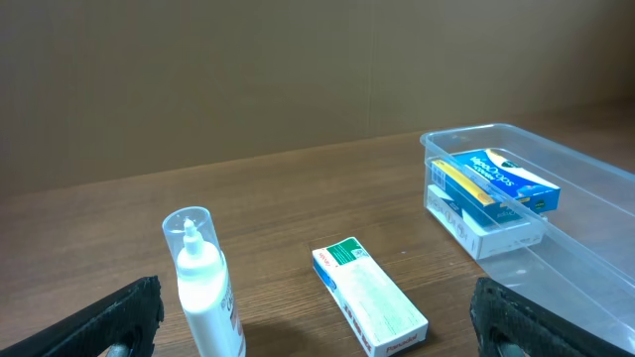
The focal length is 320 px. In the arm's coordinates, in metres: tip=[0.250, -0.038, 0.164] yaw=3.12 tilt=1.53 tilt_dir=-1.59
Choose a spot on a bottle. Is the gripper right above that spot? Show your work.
Bottle: pixel (203, 288)
Going straight down, the gripper lands: below the image
Error right in the image: about -0.079 m
Error up in the image: about 0.074 m
Image right, in the arm's axes = (cos(yaw), sin(yaw)) = (cos(3.12), sin(3.12)) = (-1.000, 0.022)
Image up, in the arm's axes = (-sin(yaw), cos(yaw)) = (-0.022, -1.000)
Move = error right * image right + error up * image up = -0.079 * (-1.000, 0.022) + 0.074 * (-0.022, -1.000) = (0.077, -0.076) m
Goal = tip + move = (0.250, -0.038) + (0.077, -0.076) = (0.327, -0.114) m
Length of the move = sqrt(0.077^2 + (-0.076)^2) = 0.108 m
Lined up (within 0.02 m)? 0.108 >= 0.02, so no
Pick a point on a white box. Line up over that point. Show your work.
White box: pixel (369, 297)
Going straight down, the gripper lands: below the image
Error right in the image: about 0.026 m
Error up in the image: about 0.129 m
Image right, in the arm's axes = (cos(yaw), sin(yaw)) = (cos(3.12), sin(3.12)) = (-1.000, 0.022)
Image up, in the arm's axes = (-sin(yaw), cos(yaw)) = (-0.022, -1.000)
Move = error right * image right + error up * image up = 0.026 * (-1.000, 0.022) + 0.129 * (-0.022, -1.000) = (-0.029, -0.128) m
Goal = tip + move = (0.250, -0.038) + (-0.029, -0.128) = (0.221, -0.166) m
Length of the move = sqrt((-0.029)^2 + (-0.128)^2) = 0.131 m
Lined up to begin with (within 0.02 m)? 0.131 >= 0.02, so no
